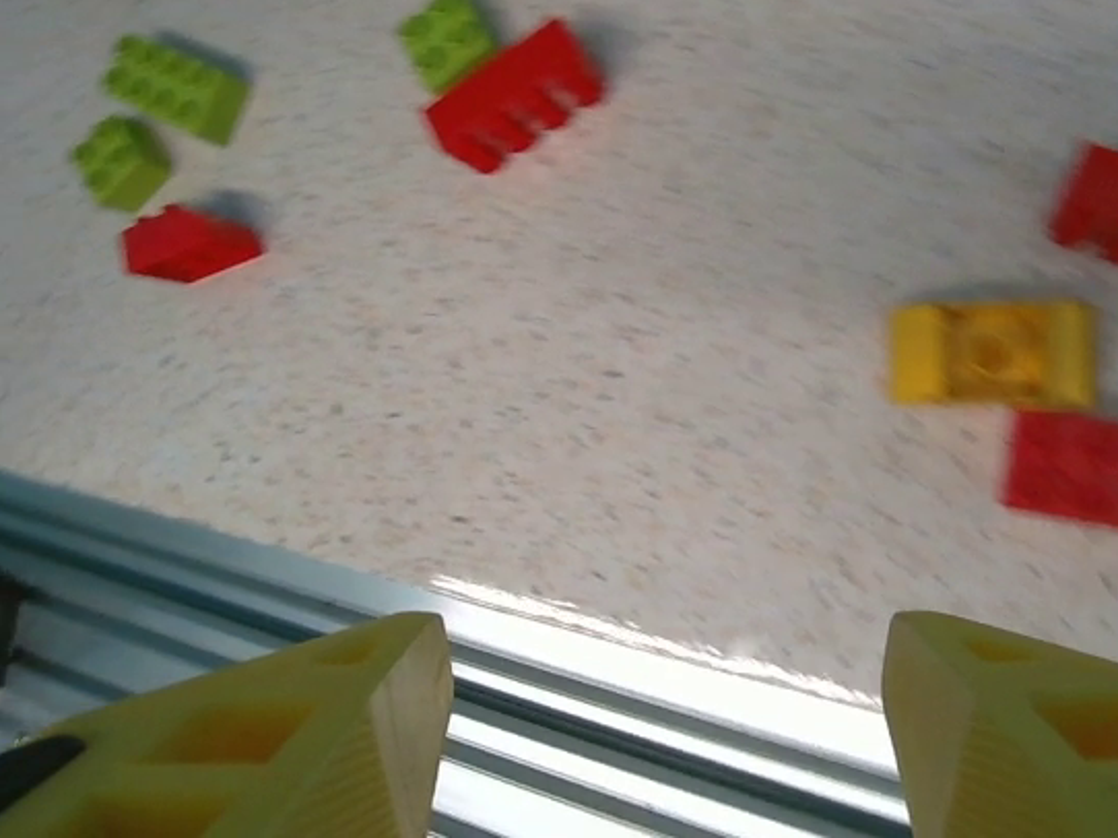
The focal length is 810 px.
If the long red brick at <516, 95> got shoved away from the red sloped brick at <190, 242>, would it move to the right from the camera's view?
Options: yes | no
Answer:
yes
Suppose I mirror this picture across its vertical axis. Would the green plate at <176, 85> then appear on the right or left?
Options: right | left
Answer:
right
